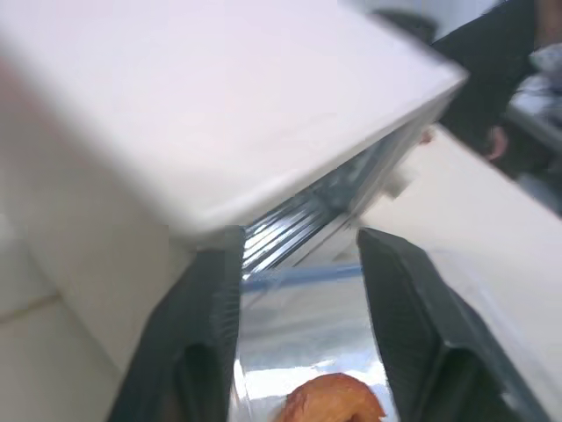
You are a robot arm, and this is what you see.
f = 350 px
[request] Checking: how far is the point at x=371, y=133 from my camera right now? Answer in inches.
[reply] Approximately 5.4 inches.
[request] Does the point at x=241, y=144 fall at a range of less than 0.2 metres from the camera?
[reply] Yes.
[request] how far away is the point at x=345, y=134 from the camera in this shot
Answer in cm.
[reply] Approximately 13.0 centimetres.
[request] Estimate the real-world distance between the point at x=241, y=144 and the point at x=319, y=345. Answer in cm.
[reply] Approximately 19.9 centimetres.
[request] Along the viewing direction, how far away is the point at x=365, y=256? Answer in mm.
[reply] Approximately 98 millimetres.
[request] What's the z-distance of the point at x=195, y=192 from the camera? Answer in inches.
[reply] Approximately 3.9 inches.
